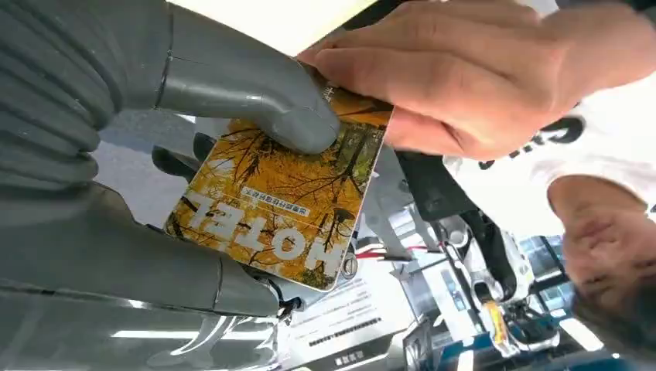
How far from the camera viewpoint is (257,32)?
0.501 metres

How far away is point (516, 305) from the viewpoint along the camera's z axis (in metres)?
1.755

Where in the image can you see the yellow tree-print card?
(285,194)
